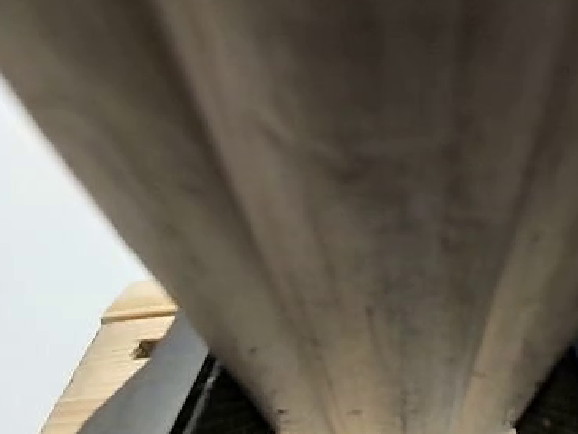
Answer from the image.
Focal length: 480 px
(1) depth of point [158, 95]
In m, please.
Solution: 0.04 metres.
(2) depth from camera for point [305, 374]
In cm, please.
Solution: 6 centimetres.
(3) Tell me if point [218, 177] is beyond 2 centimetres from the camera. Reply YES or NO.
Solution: YES.
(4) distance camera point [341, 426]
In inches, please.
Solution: 3 inches.
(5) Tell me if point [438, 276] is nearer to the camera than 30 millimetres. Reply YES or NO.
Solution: NO.
